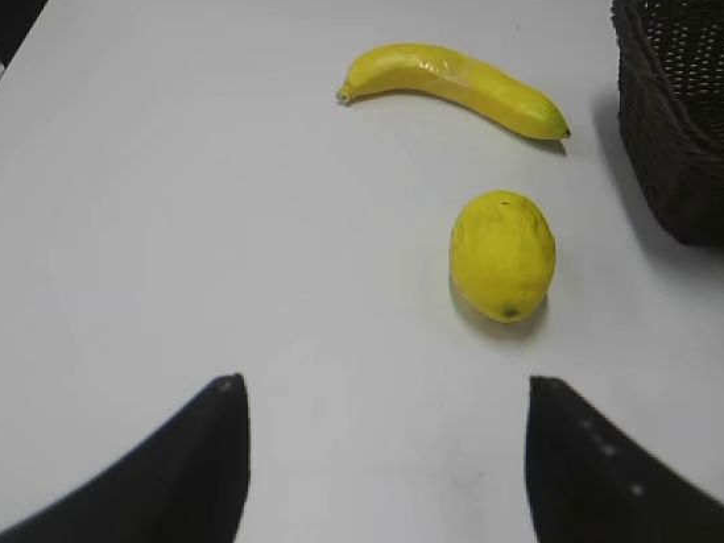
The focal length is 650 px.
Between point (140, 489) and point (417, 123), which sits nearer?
point (140, 489)

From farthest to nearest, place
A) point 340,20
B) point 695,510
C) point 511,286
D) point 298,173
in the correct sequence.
point 340,20
point 298,173
point 511,286
point 695,510

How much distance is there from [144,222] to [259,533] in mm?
230

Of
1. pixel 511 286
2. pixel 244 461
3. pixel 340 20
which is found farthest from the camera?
pixel 340 20

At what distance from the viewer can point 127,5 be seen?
0.626m

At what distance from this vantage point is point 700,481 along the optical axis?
339 mm

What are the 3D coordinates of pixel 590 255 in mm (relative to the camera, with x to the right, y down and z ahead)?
(153, -11, 431)

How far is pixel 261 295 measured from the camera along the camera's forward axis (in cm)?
41.5

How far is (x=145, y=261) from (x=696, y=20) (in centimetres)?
41.9

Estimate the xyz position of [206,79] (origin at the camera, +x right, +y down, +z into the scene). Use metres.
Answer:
(-0.133, -0.164, 0.554)

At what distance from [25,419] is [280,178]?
0.226m

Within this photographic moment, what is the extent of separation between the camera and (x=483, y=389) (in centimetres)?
37.3

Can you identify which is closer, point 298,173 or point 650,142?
point 650,142

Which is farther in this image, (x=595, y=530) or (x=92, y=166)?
(x=92, y=166)

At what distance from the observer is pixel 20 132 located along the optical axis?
1.687 ft

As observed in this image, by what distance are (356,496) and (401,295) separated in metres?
0.128

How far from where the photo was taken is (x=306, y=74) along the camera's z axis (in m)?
0.557

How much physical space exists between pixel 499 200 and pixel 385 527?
191 millimetres

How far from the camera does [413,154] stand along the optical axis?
0.494m

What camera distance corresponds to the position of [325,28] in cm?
60.0

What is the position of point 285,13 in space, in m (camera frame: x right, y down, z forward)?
(-0.073, -0.246, 0.615)

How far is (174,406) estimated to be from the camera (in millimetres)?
370

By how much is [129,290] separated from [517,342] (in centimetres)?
24.6
